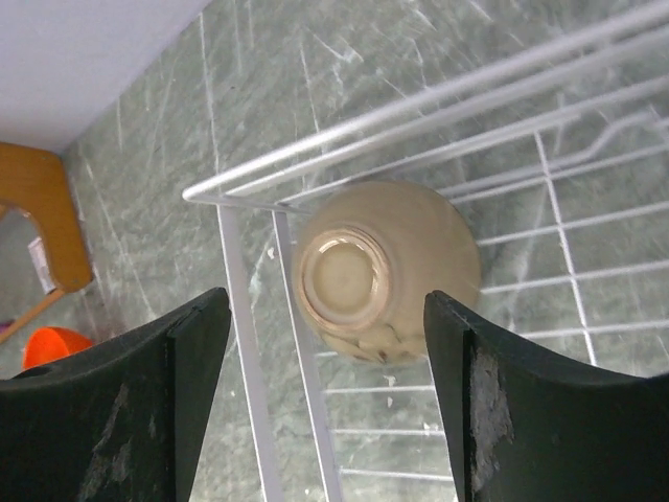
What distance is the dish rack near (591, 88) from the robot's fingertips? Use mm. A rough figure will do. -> From the fingertips, the distance to the dish rack comes to 209 mm.
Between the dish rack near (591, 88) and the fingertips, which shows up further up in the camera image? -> The dish rack near (591, 88) is further up in the camera image.
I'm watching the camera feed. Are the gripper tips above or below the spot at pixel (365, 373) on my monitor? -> The gripper tips appear above the spot at pixel (365, 373) in the image.
